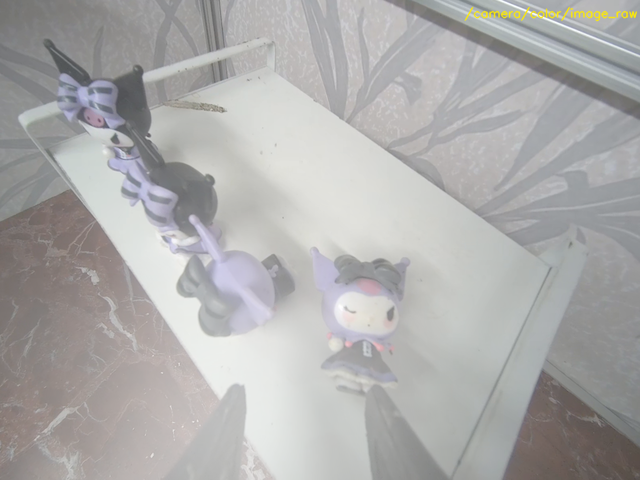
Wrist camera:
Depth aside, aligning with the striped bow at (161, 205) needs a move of 57 mm to the left and 49 mm up.
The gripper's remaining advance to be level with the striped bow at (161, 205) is 45 mm.
